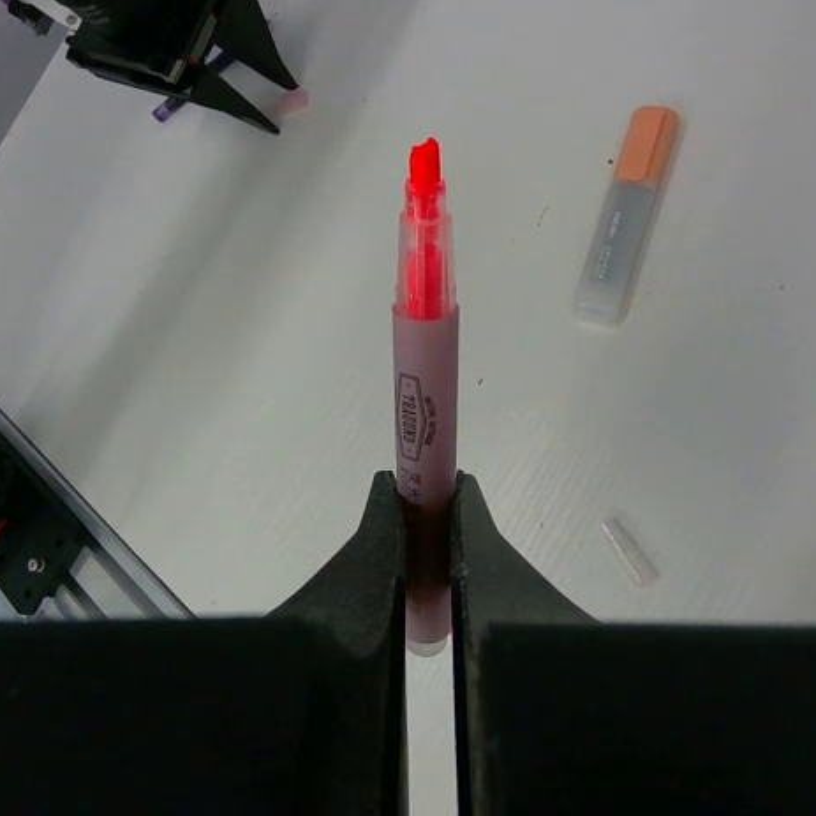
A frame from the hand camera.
What gripper opening do I need for the pink pen at (427, 312)?
0.4 inches

